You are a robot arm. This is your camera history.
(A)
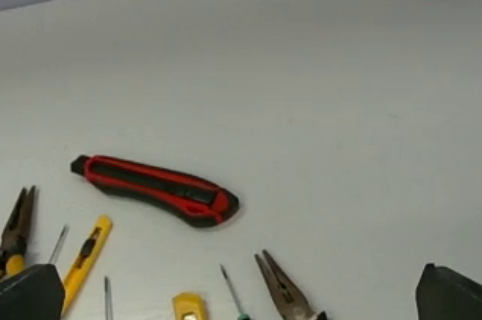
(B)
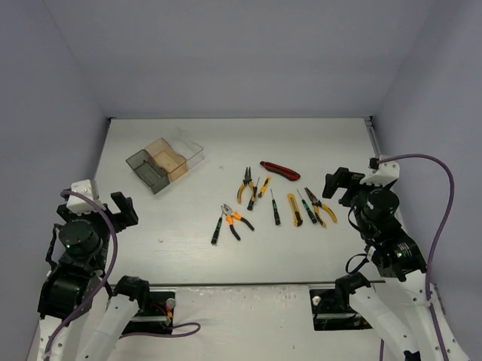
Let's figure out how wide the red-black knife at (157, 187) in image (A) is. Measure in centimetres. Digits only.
3.2

